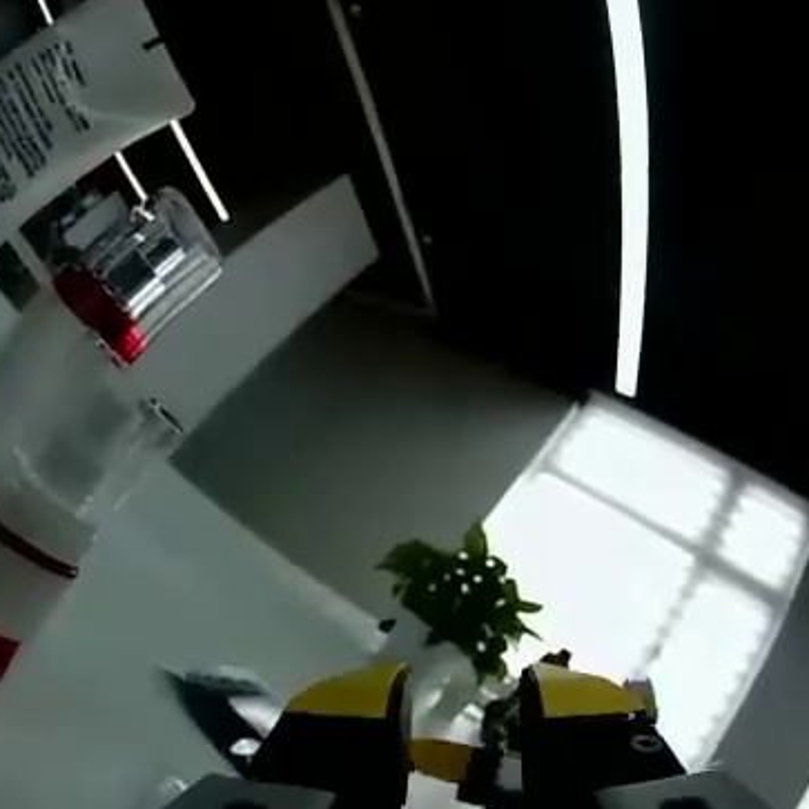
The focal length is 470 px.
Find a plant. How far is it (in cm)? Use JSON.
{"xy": [464, 596], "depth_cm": 98.1}
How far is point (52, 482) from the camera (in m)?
0.07
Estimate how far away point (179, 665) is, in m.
0.23
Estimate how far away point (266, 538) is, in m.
2.76
